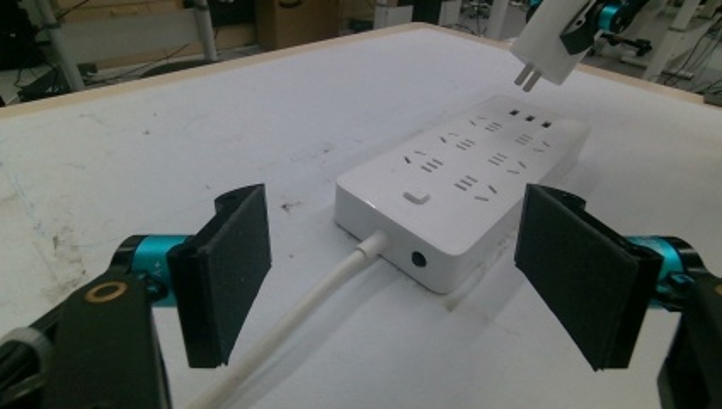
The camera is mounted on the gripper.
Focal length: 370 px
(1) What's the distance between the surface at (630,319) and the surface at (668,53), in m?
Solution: 3.510 meters
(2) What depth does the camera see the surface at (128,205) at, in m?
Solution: 0.230 meters
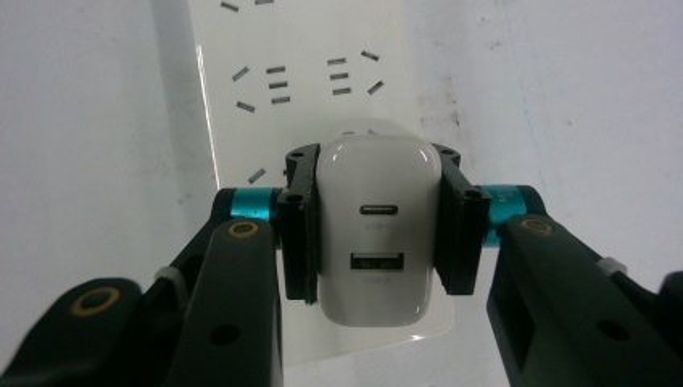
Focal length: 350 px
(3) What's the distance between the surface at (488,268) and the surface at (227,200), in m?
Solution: 0.137 meters
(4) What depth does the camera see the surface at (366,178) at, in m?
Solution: 0.094 meters
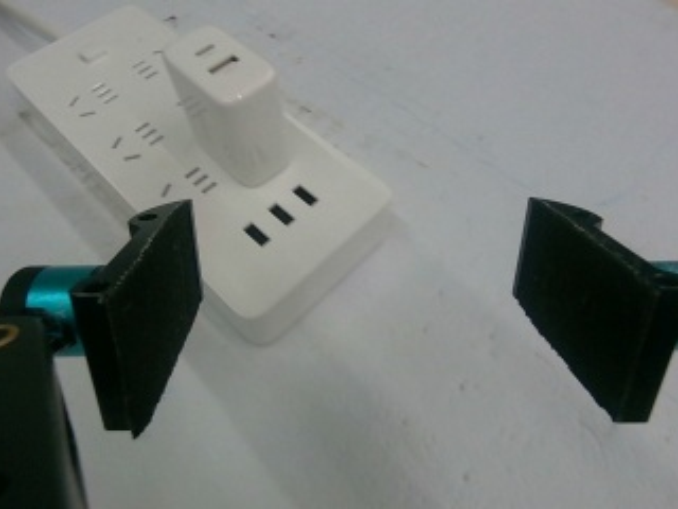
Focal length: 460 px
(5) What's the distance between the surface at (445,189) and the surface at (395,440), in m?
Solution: 0.124 meters
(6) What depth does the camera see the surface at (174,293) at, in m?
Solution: 0.100 meters
